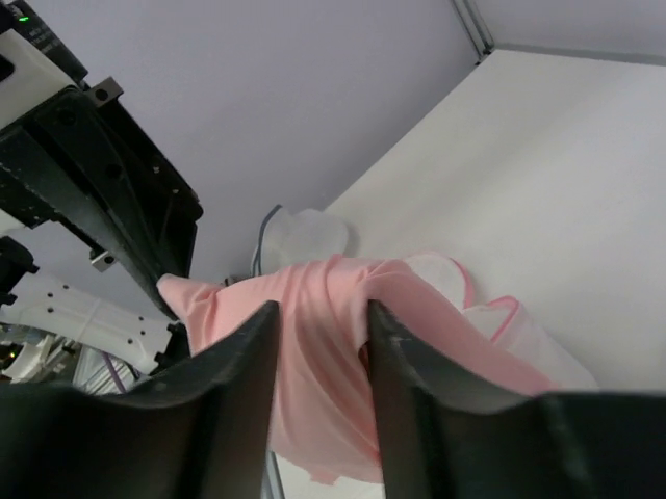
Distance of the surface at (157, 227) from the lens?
23.0 cm
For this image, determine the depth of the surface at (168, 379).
7.8 cm
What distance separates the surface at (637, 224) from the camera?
41.0 cm
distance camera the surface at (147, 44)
66.7 cm
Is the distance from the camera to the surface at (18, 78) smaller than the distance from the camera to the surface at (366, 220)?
Yes
